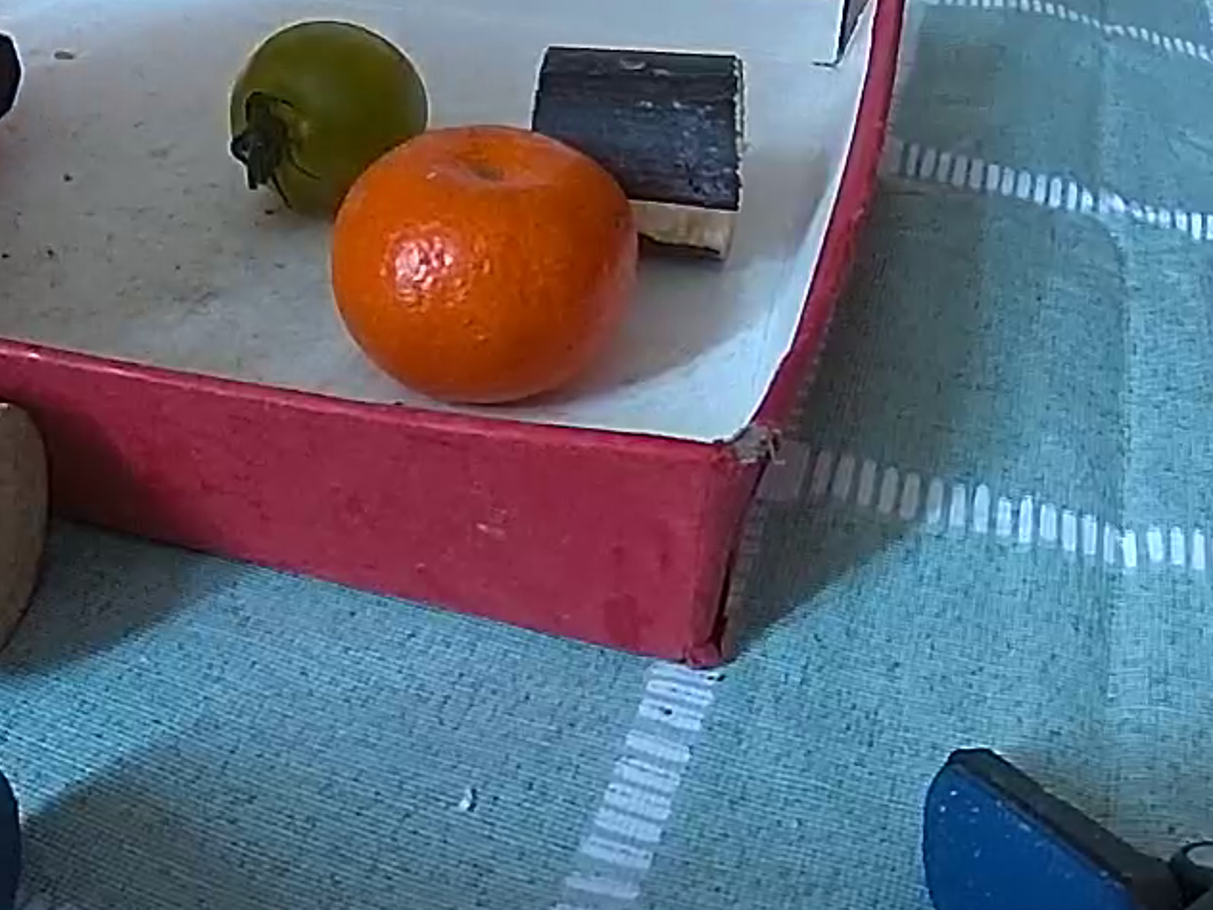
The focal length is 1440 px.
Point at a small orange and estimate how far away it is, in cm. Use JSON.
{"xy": [482, 258], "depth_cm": 19.2}
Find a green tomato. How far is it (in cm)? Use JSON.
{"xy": [321, 93], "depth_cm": 23.8}
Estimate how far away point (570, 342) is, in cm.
19.7
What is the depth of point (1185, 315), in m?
0.23
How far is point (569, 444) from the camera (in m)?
0.15
